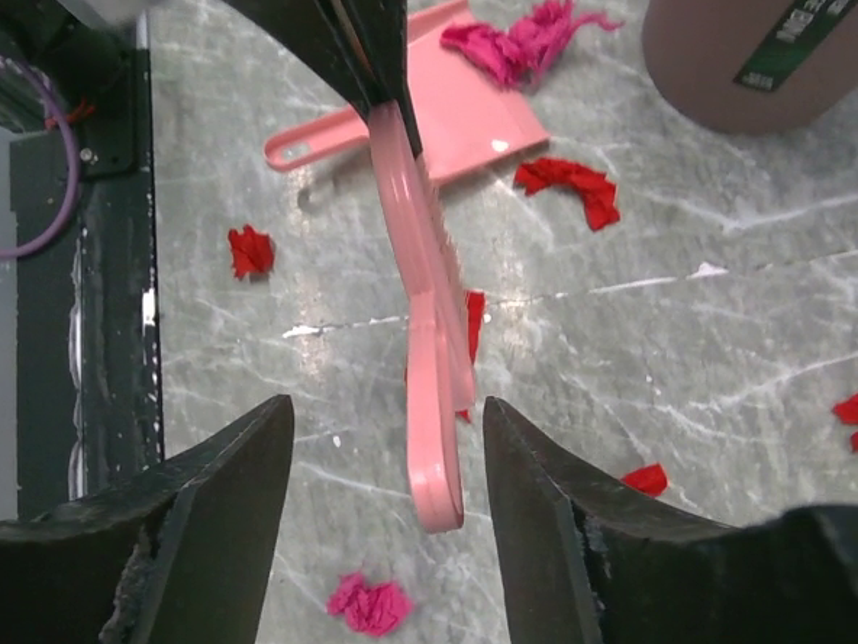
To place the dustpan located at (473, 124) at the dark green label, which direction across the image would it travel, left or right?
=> right
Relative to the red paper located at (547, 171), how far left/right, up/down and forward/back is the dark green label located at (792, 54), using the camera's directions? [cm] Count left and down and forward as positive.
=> -11.9, -4.1, -9.6
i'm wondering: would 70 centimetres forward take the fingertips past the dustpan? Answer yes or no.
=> Yes
